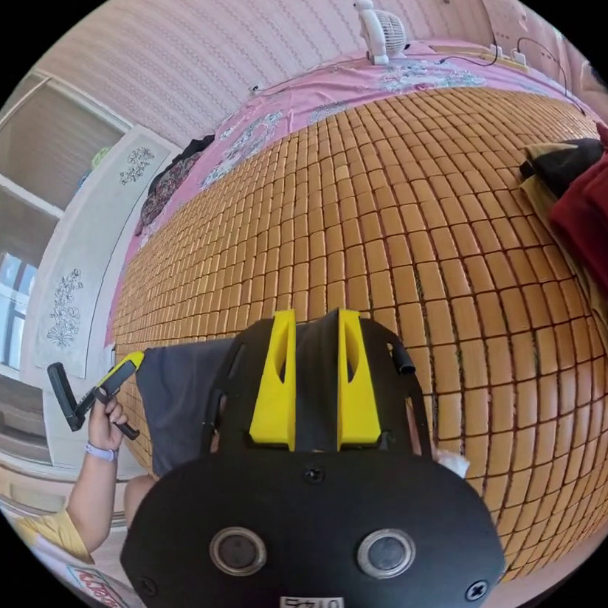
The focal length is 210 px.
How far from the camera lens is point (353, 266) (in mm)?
287

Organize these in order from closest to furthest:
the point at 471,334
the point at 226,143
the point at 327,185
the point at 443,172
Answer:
1. the point at 471,334
2. the point at 443,172
3. the point at 327,185
4. the point at 226,143

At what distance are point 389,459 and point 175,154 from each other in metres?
2.73

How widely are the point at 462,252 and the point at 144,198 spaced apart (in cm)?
221.7

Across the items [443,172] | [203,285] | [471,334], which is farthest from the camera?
[203,285]

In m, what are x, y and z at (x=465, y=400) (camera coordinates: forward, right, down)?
(0.162, 0.170, 0.101)

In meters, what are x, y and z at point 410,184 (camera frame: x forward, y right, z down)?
(0.282, 0.174, -0.200)

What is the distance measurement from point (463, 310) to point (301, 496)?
24.3 centimetres

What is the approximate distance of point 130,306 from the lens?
2.816 ft

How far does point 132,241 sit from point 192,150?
2.901 feet

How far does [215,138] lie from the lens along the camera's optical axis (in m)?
1.18

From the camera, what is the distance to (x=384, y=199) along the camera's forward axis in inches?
11.55

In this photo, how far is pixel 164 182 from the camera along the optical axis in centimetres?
111.1

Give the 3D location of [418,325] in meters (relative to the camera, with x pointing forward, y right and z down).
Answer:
(0.215, 0.131, 0.024)

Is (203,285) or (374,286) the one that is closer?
(374,286)

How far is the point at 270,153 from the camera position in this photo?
0.56 meters

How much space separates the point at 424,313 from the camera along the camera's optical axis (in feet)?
0.71

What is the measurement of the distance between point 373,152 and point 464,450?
506 mm

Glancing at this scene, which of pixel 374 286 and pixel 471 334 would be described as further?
pixel 374 286

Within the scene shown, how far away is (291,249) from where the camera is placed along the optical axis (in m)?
0.37

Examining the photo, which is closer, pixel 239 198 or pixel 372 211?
pixel 372 211

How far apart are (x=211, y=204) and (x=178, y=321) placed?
0.42 metres

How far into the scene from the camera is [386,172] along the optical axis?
313 mm
